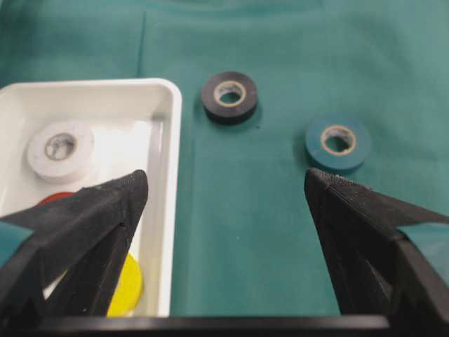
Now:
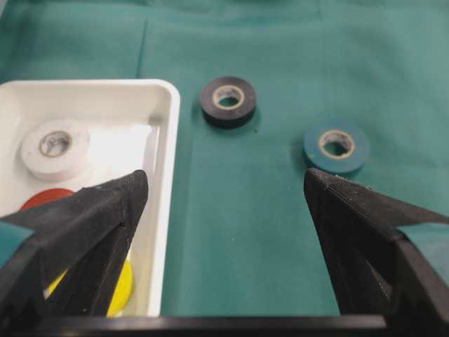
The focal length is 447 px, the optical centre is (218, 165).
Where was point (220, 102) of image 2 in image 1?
[222, 99]
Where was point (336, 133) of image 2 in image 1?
[337, 129]
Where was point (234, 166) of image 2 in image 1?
[237, 164]
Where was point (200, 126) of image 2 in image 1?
[203, 124]
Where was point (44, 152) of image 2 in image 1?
[50, 154]
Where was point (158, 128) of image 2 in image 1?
[161, 127]
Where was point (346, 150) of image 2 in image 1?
[347, 146]
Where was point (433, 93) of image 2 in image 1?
[435, 84]
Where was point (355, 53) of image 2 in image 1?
[356, 44]
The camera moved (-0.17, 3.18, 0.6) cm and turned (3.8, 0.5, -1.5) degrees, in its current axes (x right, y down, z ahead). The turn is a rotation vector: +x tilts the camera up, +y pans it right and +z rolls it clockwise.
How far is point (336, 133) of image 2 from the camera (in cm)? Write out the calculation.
Same point in image 1: (337, 129)
Lens distortion: small
With the camera's turn undone = (337, 129) rotated by (-3.8, -0.5, 1.5) degrees = (333, 162)
Disparity in y = 162 − 133 = 29 px
Pixels from centre = 162 − 165 = -3 px
Depth = (focal length × move down − pixels from centre × move ahead) / disparity = (447 × 3.18 − (-3) × 0.6) / 29 = (1421.46 − (-1.8)) / 29 = 1423.26 / 29 = 49.1 cm
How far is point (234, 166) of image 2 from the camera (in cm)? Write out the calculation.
Same point in image 1: (237, 164)
Lens distortion: small
With the camera's turn undone = (237, 164) rotated by (-3.8, -0.5, 1.5) degrees = (233, 194)
Disparity in y = 194 − 166 = 28 px
Pixels from centre = 194 − 165 = 29 px
Depth = (focal length × move down − pixels from centre × move ahead) / disparity = (447 × 3.18 − 29 × 0.6) / 28 = (1421.46 − 17.4) / 28 = 1404.06 / 28 = 50.1 cm
